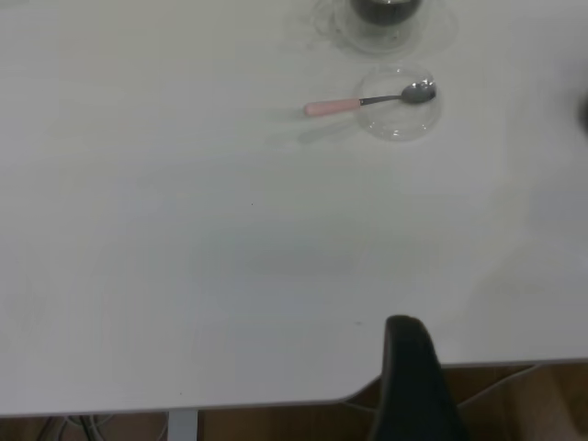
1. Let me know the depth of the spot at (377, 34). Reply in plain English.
The depth is 58.0 cm.
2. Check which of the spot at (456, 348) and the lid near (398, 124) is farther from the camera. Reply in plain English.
The lid near (398, 124), I'd say.
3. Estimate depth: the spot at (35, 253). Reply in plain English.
Around 50.3 cm.
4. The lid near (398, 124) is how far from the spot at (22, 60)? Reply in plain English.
Roughly 39.7 cm.
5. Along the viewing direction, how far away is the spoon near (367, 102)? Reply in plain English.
Roughly 56.4 cm.
